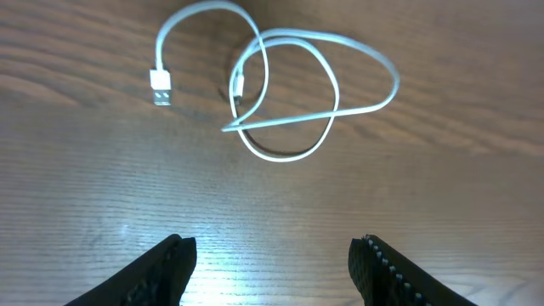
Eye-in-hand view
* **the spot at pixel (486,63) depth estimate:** 0.319 m.
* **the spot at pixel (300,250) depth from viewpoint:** 0.281 m.
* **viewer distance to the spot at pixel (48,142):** 0.206 m.
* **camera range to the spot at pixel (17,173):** 0.203 m.
